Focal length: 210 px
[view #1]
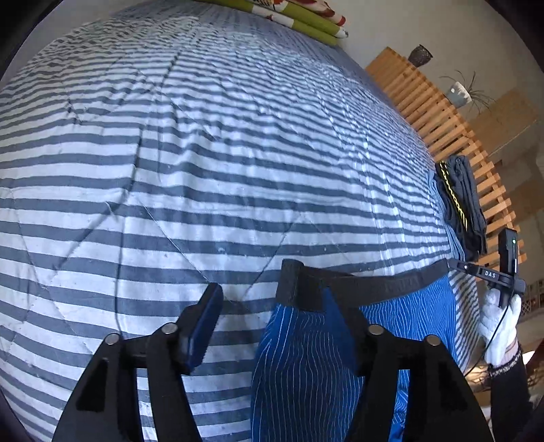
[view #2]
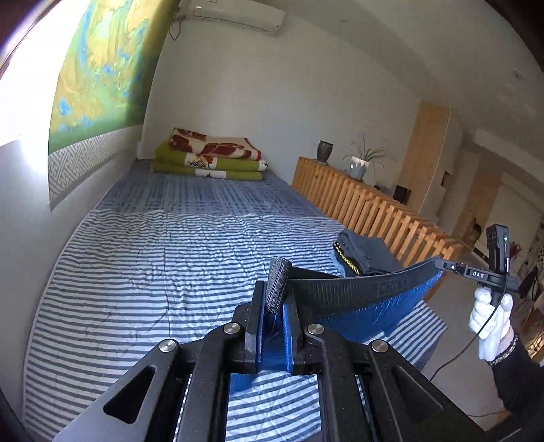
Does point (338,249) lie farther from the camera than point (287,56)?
Nope.
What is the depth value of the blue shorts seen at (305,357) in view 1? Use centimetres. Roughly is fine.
14 cm.
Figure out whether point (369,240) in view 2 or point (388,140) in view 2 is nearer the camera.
Point (369,240) in view 2.
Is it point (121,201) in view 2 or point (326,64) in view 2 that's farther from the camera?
Point (326,64) in view 2.
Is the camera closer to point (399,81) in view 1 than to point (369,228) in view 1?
Nope.
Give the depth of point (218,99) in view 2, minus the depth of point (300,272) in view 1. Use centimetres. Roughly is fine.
144 cm.
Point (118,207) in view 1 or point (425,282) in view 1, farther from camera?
Point (425,282) in view 1.
